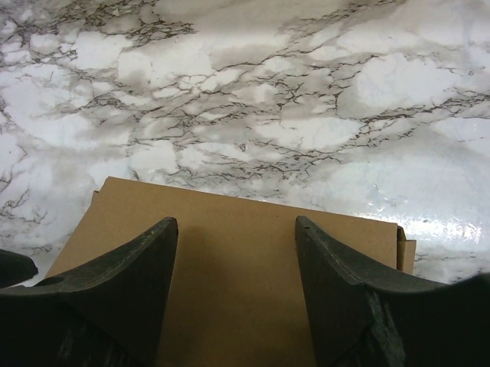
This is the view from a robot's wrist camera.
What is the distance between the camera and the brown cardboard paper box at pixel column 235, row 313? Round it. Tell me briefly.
The camera is 5 in from the brown cardboard paper box at pixel column 235, row 313.
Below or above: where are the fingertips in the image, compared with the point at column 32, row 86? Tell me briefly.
The fingertips appear below the point at column 32, row 86 in the image.
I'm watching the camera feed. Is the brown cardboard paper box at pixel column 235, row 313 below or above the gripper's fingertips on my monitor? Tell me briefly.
In the shot, the brown cardboard paper box at pixel column 235, row 313 is below the gripper's fingertips.
